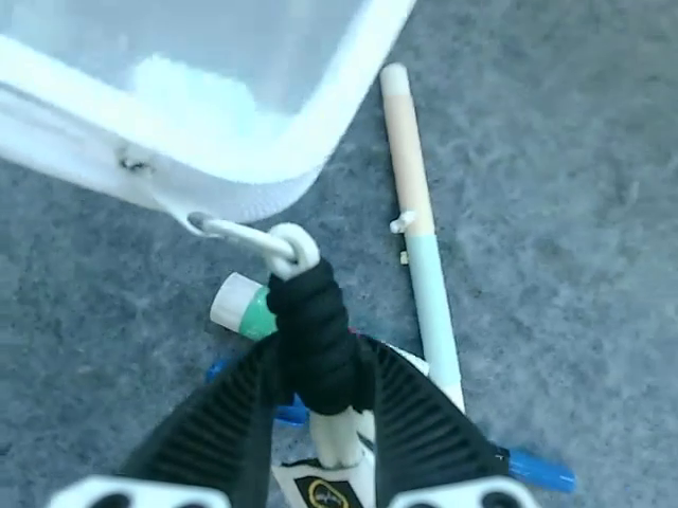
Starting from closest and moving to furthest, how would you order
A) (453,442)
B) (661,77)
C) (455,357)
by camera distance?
(453,442), (455,357), (661,77)

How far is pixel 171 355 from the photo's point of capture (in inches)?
7.17

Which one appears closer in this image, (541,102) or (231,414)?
(231,414)

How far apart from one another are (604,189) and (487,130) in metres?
0.054

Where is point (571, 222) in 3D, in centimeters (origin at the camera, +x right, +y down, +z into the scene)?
(9.0, -1.3, 19.6)

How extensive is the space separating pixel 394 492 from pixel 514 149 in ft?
0.523

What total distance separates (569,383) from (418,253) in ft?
0.255

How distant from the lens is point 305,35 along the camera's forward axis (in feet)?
0.647

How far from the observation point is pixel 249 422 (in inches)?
3.68

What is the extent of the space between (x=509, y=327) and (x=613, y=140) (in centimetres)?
9.3

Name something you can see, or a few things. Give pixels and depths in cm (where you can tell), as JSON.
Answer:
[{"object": "peach-and-teal pen", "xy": [415, 222], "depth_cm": 18.4}, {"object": "black cord", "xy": [314, 323]}, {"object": "white ring", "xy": [295, 246]}]

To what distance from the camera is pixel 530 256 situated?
19.3cm

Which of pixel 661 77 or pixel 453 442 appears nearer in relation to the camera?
pixel 453 442

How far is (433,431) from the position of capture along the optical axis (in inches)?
3.54

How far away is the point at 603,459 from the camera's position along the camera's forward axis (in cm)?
18.3

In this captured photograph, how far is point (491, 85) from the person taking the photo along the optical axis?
0.204 meters

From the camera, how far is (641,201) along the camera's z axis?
0.655 feet

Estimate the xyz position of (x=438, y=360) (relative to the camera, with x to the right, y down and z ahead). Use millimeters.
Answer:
(32, 39, 177)
